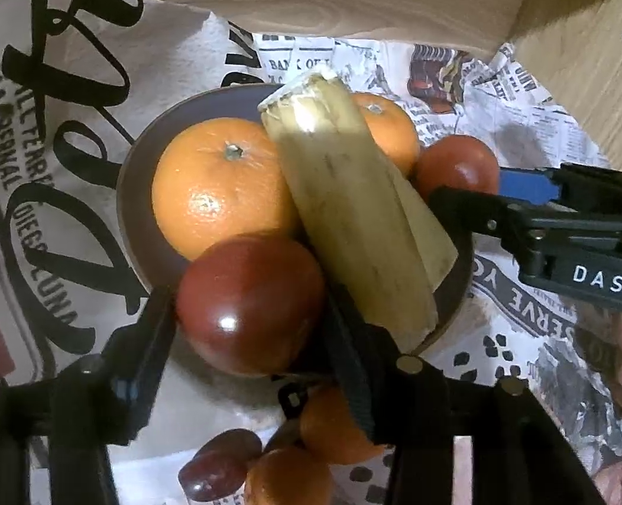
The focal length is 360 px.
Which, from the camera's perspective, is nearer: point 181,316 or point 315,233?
point 181,316

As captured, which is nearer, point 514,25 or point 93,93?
point 93,93

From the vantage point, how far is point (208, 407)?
0.134 meters

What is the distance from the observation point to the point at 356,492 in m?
0.128

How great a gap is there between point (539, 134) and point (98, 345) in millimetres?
453

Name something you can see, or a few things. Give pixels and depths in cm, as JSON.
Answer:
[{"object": "plate", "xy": [133, 199], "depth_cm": 15.3}, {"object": "dark glossy fruit", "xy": [219, 465], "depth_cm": 11.2}, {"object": "dark red tomato", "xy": [252, 303], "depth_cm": 9.8}]

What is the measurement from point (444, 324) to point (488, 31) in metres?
0.365

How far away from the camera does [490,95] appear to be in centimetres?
38.0

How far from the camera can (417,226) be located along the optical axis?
15.3 centimetres

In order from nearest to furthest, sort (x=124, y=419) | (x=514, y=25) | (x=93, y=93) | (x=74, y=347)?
(x=124, y=419)
(x=74, y=347)
(x=93, y=93)
(x=514, y=25)

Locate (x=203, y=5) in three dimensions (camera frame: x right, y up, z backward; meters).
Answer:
(-0.074, 0.181, -0.213)

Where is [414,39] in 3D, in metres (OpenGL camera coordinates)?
(0.114, 0.210, -0.314)

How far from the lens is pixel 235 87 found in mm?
221

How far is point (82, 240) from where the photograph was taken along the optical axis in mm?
151

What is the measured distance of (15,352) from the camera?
0.378ft

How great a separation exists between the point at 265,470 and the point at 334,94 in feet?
0.415

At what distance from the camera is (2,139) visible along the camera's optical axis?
12.0cm

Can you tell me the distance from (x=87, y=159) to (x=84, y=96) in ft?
0.122
